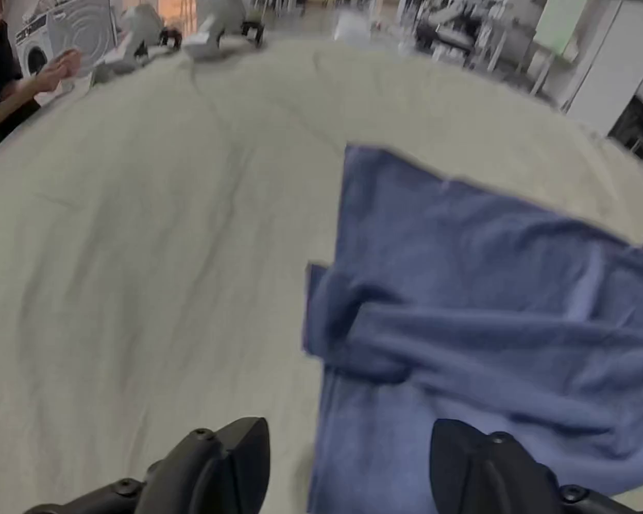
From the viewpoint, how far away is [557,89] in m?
2.439

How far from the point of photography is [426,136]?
32.3 centimetres

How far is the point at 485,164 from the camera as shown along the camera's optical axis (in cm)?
30.3

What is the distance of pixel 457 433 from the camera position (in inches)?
2.99

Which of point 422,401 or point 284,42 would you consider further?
point 284,42

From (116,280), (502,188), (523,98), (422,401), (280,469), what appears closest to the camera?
(280,469)

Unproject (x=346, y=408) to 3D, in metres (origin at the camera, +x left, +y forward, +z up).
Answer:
(-0.012, 0.134, -0.076)

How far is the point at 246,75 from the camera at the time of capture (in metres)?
0.419

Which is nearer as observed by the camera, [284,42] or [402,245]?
[402,245]

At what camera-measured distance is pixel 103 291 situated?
6.52 inches

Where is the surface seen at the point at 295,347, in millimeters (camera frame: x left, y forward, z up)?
(14, 154, -49)

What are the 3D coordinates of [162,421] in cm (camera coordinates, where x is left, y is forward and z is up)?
(8.5, 12.2, -8.1)

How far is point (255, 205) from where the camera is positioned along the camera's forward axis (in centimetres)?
21.9

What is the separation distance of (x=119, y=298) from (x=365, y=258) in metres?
0.166

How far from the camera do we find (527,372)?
0.474 ft

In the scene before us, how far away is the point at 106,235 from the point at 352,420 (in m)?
0.222

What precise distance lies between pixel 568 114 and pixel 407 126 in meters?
3.549

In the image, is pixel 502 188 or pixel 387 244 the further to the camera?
pixel 502 188

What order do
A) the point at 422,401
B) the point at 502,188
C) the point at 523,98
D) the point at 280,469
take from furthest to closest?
the point at 523,98 → the point at 502,188 → the point at 422,401 → the point at 280,469

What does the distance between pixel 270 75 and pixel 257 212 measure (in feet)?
1.105

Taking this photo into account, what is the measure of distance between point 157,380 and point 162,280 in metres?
0.065

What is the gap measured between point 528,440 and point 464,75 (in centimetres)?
78.3

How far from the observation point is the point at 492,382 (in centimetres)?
13.9
